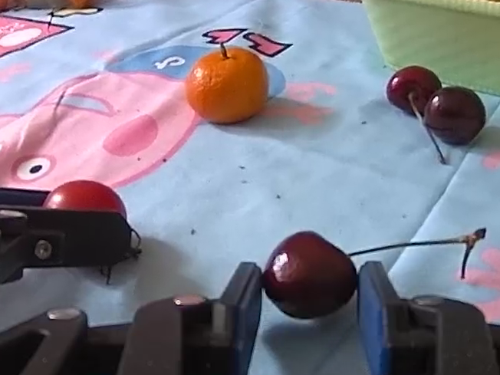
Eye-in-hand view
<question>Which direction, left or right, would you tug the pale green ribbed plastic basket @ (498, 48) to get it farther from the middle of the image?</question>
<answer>right</answer>
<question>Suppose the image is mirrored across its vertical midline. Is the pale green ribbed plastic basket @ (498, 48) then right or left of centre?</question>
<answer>left</answer>
